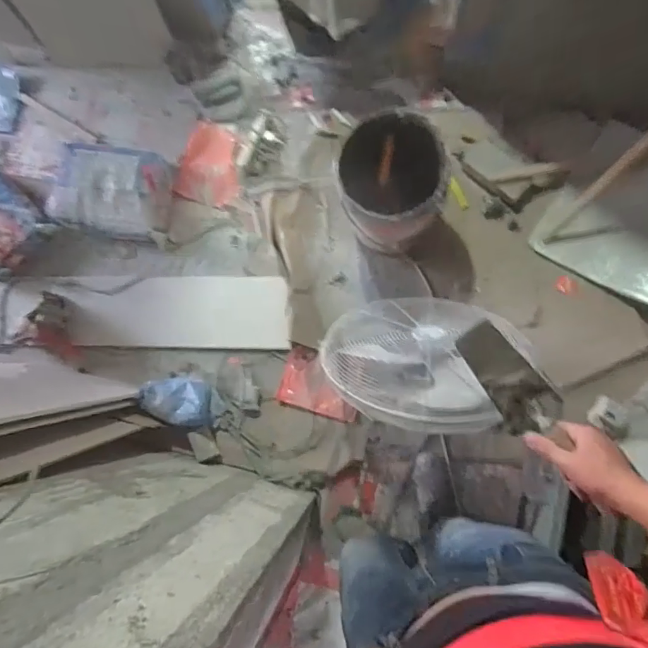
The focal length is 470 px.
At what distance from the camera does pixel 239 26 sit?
1.850 m

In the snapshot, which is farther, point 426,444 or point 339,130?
point 339,130

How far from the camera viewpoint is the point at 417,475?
1.467m

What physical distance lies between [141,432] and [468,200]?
4.406 ft

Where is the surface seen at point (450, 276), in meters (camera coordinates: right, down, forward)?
(0.426, -0.152, 1.570)

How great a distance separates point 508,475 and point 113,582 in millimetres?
1263

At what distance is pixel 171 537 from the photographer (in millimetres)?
893

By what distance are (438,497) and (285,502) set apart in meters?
0.507

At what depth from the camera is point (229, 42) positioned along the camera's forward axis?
71.61 inches

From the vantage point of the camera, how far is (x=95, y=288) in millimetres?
1815

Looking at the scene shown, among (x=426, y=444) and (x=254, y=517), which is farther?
(x=426, y=444)

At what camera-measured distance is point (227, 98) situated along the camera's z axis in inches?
69.53

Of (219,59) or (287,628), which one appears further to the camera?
(219,59)

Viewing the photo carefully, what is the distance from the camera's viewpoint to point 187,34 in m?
1.728

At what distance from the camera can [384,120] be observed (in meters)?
1.388

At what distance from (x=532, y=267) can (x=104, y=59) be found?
5.513 ft

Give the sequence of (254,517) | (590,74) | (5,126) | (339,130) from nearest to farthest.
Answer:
(254,517) < (590,74) < (339,130) < (5,126)

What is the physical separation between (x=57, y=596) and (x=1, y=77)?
210.8 cm

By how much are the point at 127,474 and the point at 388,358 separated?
757mm

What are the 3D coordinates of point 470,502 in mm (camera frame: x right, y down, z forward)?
(486, 594, 1484)

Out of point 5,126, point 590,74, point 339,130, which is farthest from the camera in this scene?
point 5,126

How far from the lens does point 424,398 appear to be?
1.103 m

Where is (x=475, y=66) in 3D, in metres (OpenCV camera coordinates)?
(0.502, -0.835, 1.585)
